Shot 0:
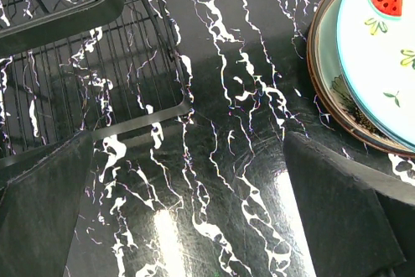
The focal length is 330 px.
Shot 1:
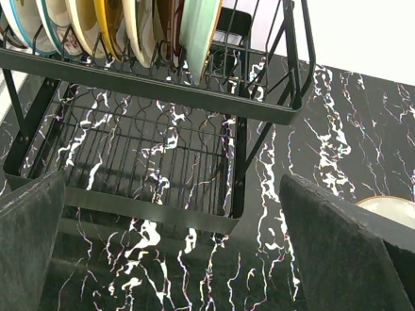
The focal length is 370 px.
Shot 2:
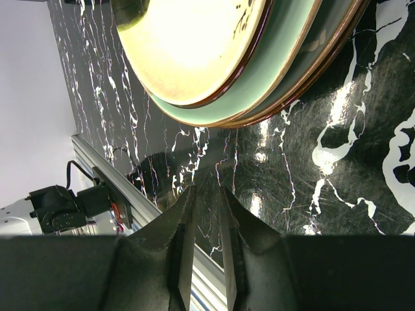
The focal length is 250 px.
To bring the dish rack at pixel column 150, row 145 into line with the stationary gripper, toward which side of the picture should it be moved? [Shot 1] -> right
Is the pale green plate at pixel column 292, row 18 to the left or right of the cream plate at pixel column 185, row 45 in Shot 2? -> right
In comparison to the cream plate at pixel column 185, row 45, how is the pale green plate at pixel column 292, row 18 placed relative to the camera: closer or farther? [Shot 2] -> closer
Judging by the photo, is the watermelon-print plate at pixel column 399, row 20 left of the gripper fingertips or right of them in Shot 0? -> right
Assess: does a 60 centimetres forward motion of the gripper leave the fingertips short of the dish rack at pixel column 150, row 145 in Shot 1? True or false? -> False.
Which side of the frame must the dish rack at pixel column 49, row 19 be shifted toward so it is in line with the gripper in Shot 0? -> right
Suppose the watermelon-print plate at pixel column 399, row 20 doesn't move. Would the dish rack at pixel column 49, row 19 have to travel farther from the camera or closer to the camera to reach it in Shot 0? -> farther
